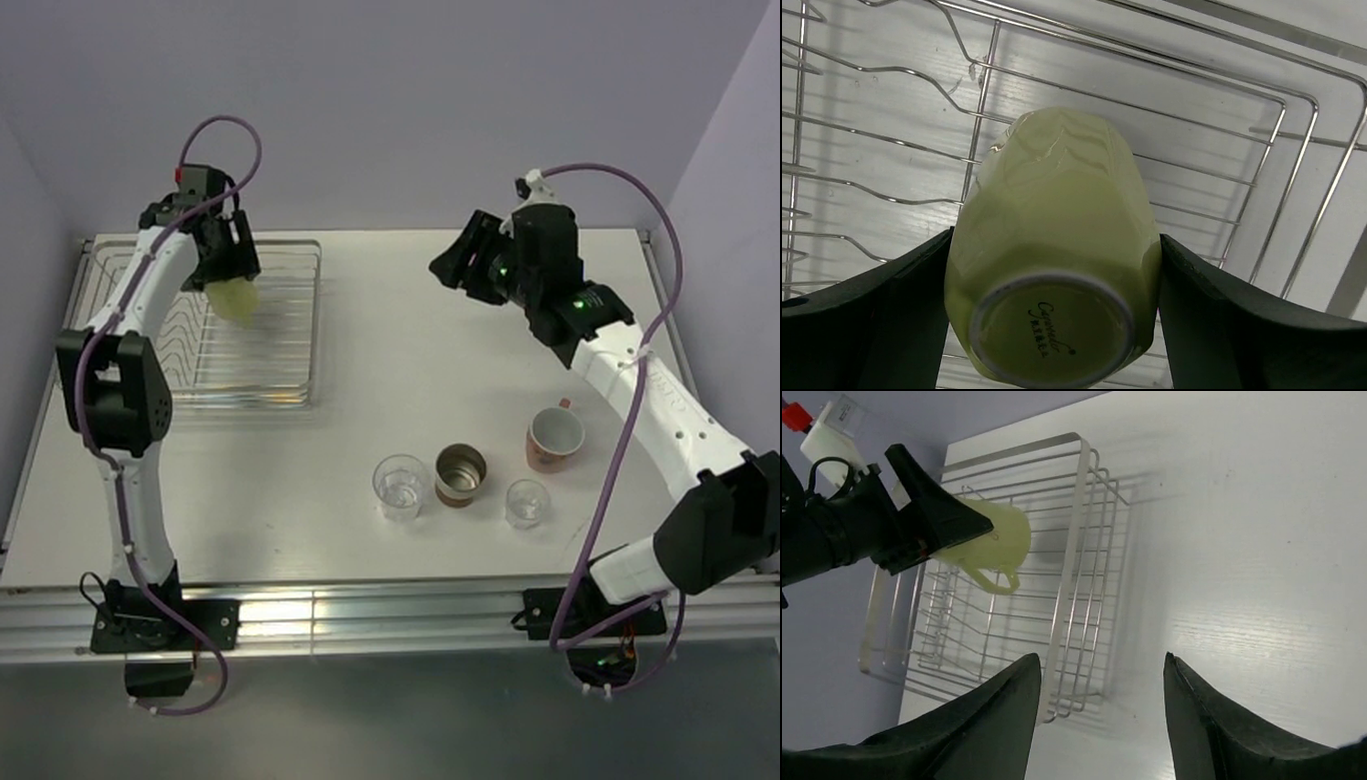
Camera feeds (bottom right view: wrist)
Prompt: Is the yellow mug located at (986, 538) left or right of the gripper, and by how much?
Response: Just about 0.143 m to the left.

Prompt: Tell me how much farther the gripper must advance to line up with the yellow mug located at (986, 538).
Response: 0.283 m in the pointing direction.

